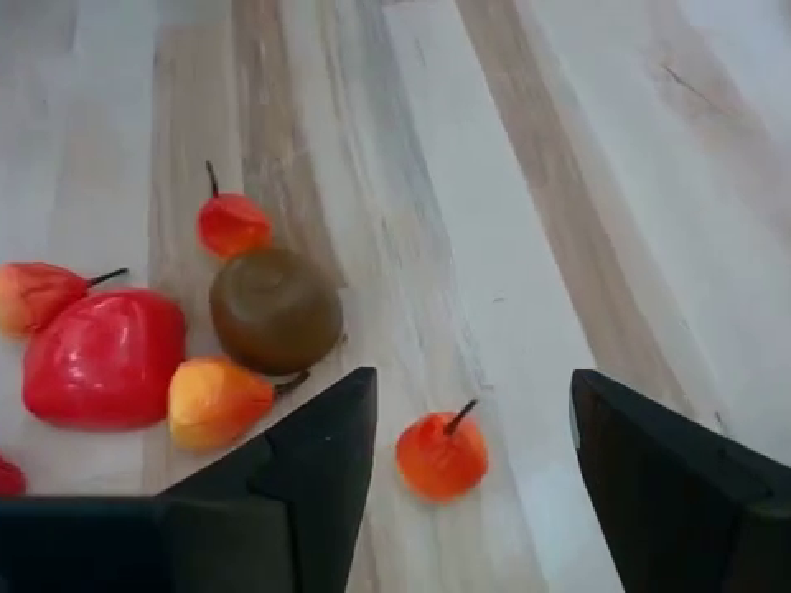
Q1. Asked to hand over the right-hand one of the two as seen in the picture, which would you give, the brown ball or the small red-orange cherry at (x=440, y=457)?
Options: the small red-orange cherry | the brown ball
A1. the small red-orange cherry

Q2. If this photo were flipped vertically, which side of the small red-orange cherry at (x=440, y=457) would the brown ball appear on, right or left?
Options: right | left
A2. left

Q3. If y grows downward from the top of the photo, does the small red-orange cherry at (x=440, y=457) have a smaller y than the brown ball?
Options: no | yes
A3. no

